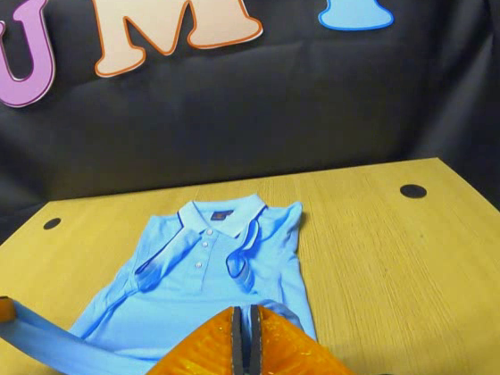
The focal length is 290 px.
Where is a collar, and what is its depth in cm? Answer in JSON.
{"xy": [248, 205], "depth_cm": 55.1}
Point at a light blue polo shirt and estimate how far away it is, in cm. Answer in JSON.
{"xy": [212, 262], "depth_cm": 42.4}
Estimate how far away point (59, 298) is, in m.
0.380
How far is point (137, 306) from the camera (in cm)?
35.7
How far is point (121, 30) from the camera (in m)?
0.463
